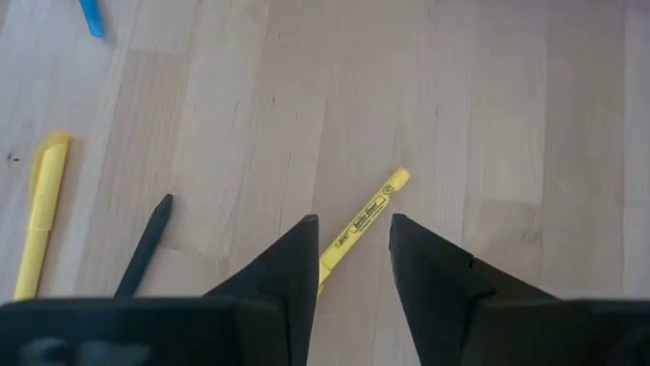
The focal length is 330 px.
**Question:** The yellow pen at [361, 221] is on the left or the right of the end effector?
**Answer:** The answer is right.

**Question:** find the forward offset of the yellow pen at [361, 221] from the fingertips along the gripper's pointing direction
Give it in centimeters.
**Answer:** Approx. 8.1 centimeters.

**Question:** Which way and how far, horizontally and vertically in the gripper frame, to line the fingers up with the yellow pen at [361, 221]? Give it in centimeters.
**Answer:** Shift 1.1 centimeters to the right and 3.5 centimeters down.

